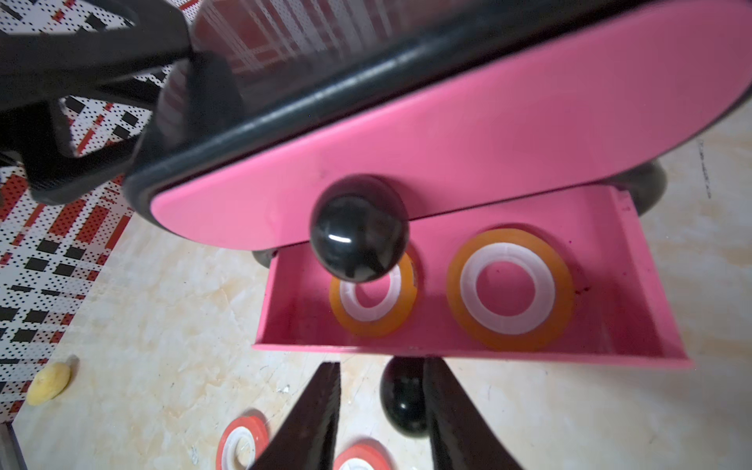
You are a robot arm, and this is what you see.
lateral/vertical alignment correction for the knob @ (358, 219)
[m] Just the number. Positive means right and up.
-0.006, 0.059

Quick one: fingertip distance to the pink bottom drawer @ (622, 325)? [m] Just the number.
0.096

